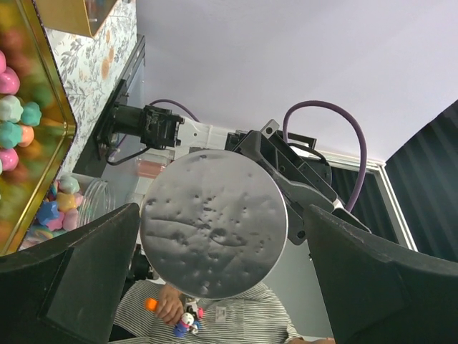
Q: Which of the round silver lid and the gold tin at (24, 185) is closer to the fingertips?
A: round silver lid
